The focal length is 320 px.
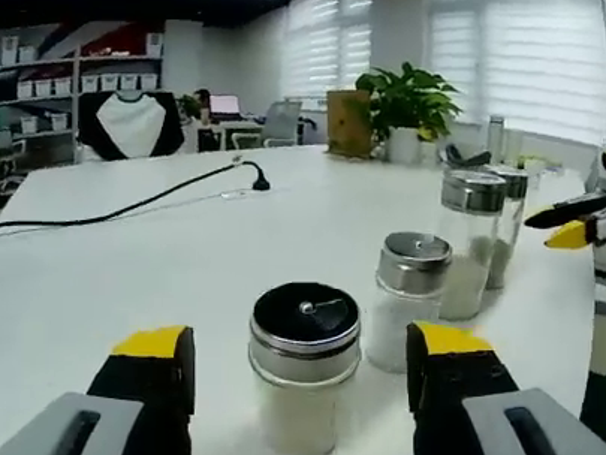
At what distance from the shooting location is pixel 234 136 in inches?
113.96

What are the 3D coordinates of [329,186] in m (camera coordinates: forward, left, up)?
(0.688, -0.059, 0.090)

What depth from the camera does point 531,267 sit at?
0.320 metres

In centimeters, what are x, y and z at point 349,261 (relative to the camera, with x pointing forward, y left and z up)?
(35.3, -5.2, -3.8)

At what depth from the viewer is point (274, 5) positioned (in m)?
3.906

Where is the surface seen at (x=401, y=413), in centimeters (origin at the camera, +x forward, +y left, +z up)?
(15.9, -5.8, -11.4)

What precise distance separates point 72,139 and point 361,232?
4.813m

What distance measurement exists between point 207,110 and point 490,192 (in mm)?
3185

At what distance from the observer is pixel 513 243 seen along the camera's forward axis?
266mm

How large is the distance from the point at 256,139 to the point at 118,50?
3.096m

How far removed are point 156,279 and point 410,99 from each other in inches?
38.22

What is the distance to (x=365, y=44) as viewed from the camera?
113.75 inches

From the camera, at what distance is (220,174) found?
2.485 feet

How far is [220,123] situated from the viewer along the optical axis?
9.835 ft

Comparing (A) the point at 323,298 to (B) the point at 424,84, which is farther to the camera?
(B) the point at 424,84

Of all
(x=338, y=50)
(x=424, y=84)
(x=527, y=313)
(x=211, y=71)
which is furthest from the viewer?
(x=211, y=71)

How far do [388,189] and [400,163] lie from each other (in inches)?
16.40

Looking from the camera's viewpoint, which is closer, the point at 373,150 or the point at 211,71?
the point at 373,150

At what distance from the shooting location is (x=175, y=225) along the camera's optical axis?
43.3cm

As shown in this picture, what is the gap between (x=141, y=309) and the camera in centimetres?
24.4

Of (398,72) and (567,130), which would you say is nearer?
(567,130)

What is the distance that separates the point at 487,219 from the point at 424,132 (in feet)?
2.880

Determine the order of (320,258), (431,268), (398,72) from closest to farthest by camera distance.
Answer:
(431,268)
(320,258)
(398,72)
